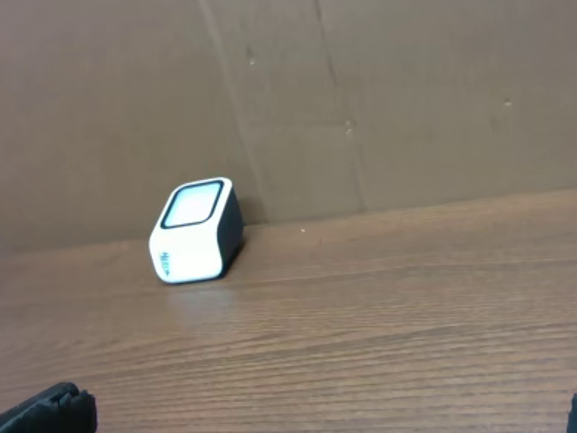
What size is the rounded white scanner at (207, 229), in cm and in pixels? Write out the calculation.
True size ≈ 11.8 cm
Endpoints: (149, 241), (242, 222)
Apparent size = √((242 - 149)² + (241 - 222)²) = 95 px
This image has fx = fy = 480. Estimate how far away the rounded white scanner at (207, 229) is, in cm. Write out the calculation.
Distance from the camera = focal length × true size / apparent size = 480 × 11.8 / 95 = 59.6 cm
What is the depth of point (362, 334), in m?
0.421
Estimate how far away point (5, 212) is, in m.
0.854
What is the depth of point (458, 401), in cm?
33.0
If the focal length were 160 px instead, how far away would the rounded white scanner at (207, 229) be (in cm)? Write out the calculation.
Distance from the camera = focal length × true size / apparent size = 160 × 11.8 / 95 = 19.9 cm
